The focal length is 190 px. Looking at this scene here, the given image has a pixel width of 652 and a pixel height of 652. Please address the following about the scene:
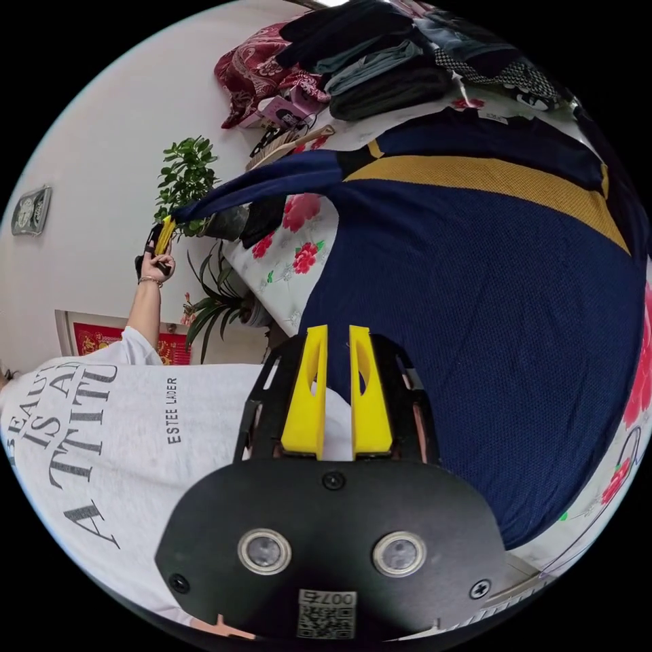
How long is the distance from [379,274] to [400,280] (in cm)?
3.7

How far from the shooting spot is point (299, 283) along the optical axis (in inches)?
16.10

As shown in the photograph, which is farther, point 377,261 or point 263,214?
point 263,214

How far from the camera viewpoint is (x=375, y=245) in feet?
0.94

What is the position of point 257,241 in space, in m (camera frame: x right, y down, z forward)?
(-0.230, -0.315, 0.601)

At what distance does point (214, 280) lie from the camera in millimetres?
1008

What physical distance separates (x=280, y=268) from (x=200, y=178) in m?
0.55

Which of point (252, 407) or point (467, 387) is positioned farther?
point (467, 387)

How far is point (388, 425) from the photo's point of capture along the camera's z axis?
6.4cm

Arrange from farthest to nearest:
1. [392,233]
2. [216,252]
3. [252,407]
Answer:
1. [216,252]
2. [392,233]
3. [252,407]

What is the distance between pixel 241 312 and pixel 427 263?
119.7cm

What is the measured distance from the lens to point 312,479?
0.145ft

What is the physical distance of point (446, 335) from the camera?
0.21m

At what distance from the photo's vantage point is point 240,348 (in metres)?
1.48

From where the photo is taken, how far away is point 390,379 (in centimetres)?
8.1

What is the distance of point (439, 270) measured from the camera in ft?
0.71

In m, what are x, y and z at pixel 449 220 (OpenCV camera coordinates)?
(0.176, -0.156, 0.207)

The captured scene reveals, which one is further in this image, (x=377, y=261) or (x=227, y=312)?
(x=227, y=312)

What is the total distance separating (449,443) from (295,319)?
349mm

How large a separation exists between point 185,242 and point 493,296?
1.28 m

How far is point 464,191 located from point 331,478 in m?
0.35

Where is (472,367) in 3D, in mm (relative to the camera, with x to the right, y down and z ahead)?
(174, 42, 183)

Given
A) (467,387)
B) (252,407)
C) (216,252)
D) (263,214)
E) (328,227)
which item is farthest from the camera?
(216,252)
